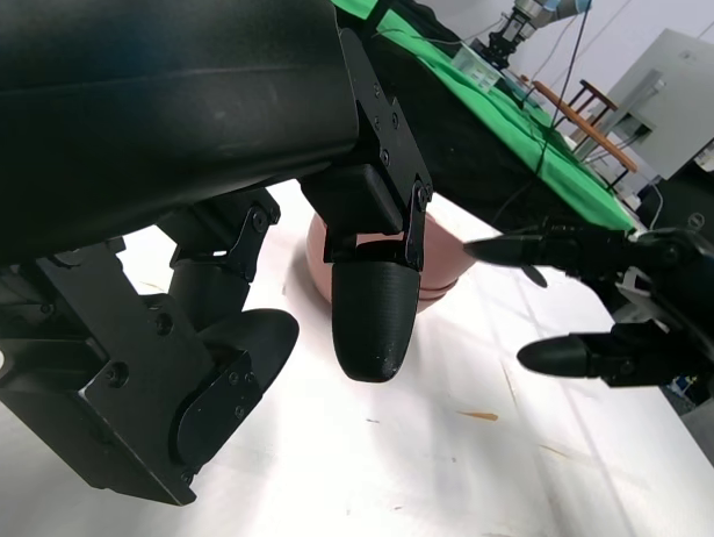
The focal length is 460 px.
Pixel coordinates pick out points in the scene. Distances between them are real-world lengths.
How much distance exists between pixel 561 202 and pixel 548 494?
93.4cm

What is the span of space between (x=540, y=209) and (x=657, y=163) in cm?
82.9

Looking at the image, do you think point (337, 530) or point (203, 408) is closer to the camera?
point (203, 408)

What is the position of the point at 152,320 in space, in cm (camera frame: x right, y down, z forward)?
(-3.8, 1.0, 8.7)

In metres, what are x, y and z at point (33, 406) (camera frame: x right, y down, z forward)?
(-0.056, 0.024, 0.080)

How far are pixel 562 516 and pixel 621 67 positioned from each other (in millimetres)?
2236

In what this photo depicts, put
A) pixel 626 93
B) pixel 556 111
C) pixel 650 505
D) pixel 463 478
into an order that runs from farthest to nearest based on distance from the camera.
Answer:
1. pixel 626 93
2. pixel 556 111
3. pixel 650 505
4. pixel 463 478

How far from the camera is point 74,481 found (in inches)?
7.12

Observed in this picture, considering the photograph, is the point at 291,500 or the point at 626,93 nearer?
the point at 291,500

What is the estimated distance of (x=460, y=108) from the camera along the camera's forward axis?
3.083 feet

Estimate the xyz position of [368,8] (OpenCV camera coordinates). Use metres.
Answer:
(0.023, -0.515, 0.905)

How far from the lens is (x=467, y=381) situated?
0.38 meters

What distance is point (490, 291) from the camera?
1.780 feet

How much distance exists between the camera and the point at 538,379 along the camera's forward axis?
45.5 centimetres

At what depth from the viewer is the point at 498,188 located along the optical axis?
1068mm

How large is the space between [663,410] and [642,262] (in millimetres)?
483

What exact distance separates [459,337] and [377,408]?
5.91 inches

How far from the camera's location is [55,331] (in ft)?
0.25

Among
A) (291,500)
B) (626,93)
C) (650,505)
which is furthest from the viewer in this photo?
(626,93)

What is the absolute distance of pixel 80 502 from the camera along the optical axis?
17.7 cm

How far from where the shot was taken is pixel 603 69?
6.560ft

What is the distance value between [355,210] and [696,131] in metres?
1.86

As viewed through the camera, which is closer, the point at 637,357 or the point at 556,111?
the point at 637,357
